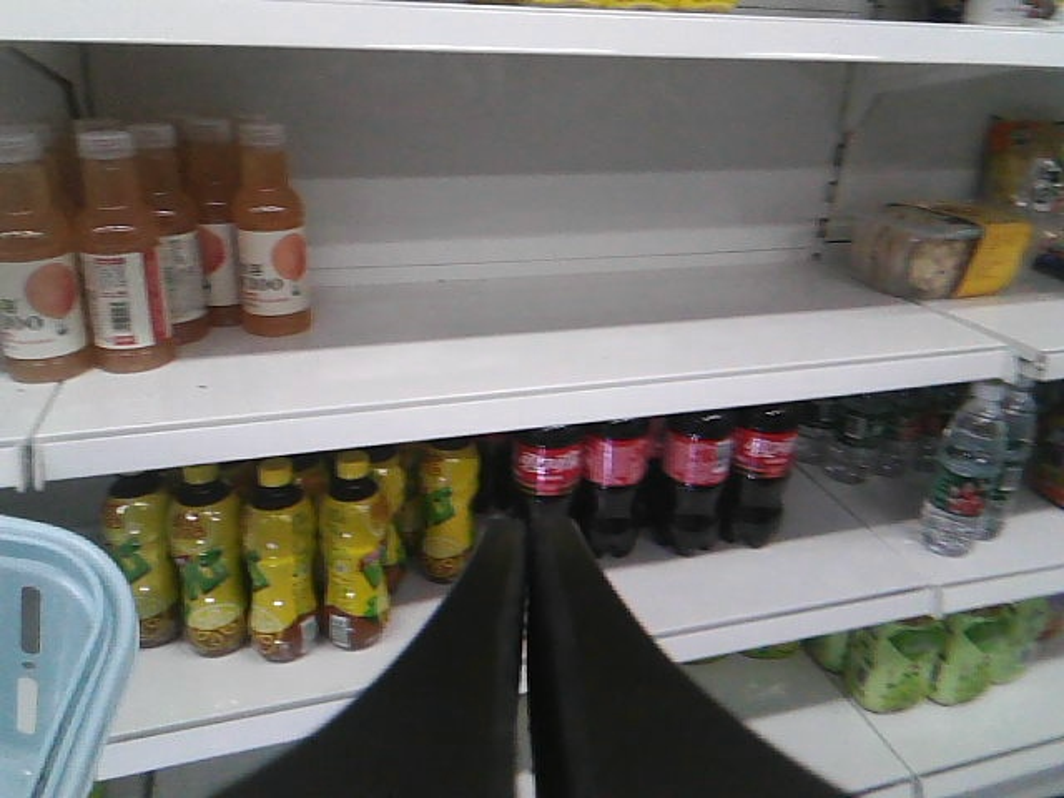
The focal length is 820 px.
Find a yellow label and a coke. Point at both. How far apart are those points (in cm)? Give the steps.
Yellow label: pixel (356, 527), depth ~ 77.4 cm
Coke: pixel (752, 502), depth ~ 98.0 cm
Gap across the image ~ 42.7 cm
Depth gap = 98.0 - 77.4 = 20.6 cm
Straight-line distance = sqrt(gap across the image**2 + depth gap**2) = sqrt(42.7**2 + 20.6**2) = 47.4 cm
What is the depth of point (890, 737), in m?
1.071
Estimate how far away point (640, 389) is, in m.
0.733
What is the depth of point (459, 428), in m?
0.694
